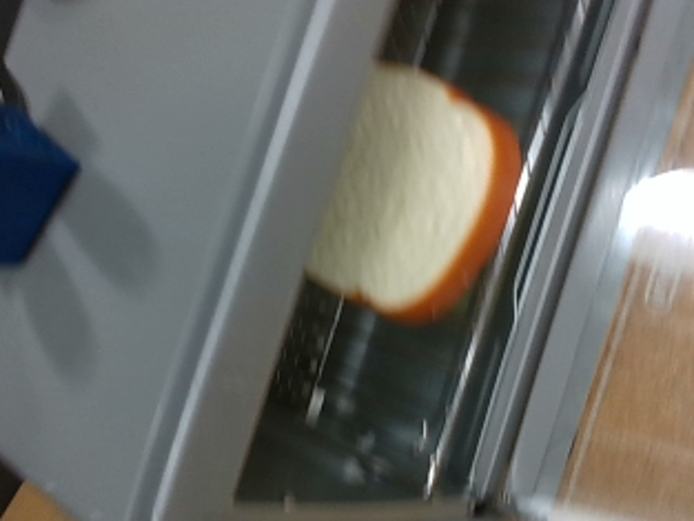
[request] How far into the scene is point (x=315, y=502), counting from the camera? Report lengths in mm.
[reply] 240 mm
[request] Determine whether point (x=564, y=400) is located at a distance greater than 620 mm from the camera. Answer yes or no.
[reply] no
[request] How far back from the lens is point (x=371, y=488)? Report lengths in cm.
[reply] 27 cm
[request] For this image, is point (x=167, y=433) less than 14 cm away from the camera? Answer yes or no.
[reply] no
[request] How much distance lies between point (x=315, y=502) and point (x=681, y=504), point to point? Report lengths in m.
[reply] 0.20 m
